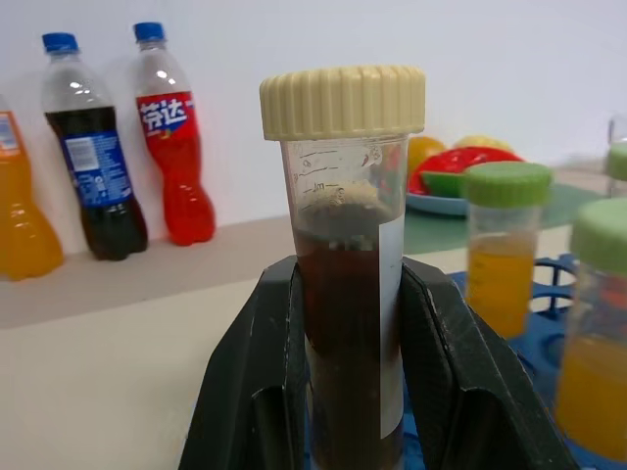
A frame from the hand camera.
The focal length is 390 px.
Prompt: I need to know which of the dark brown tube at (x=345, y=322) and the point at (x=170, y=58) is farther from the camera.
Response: The point at (x=170, y=58).

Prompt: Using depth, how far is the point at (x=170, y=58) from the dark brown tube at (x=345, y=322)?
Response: Approx. 45.2cm.

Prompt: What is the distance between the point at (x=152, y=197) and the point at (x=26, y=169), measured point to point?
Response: Approx. 13.2cm.

